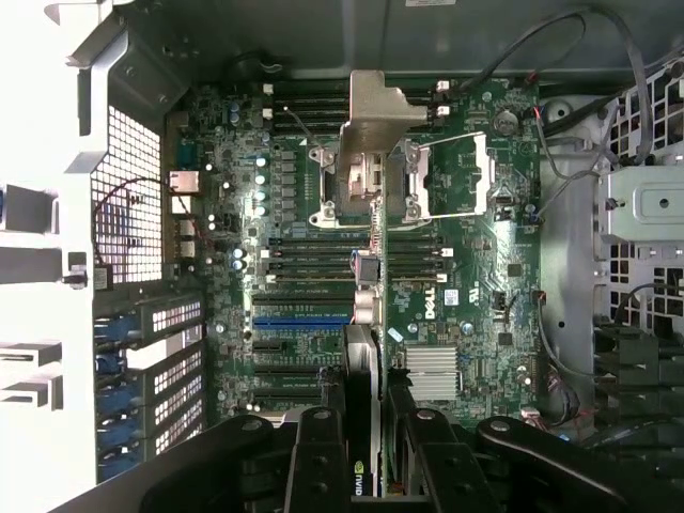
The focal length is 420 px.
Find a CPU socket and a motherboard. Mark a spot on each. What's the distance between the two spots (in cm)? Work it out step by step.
CPU socket: pixel (331, 197), depth ≈ 35.6 cm
Motherboard: pixel (476, 268), depth ≈ 35.5 cm
Difference in the image plane ≈ 13.6 cm
Depth difference = 35.6 − 35.5 = 0.1 cm
Straight-line distance = √(difference in the image plane² + depth difference²) = √(13.6² + 0.1²) = 13.6 cm
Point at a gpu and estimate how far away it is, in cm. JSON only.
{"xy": [363, 357], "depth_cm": 14.7}
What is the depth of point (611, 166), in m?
0.349
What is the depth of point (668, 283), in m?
0.296
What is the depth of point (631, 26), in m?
0.280
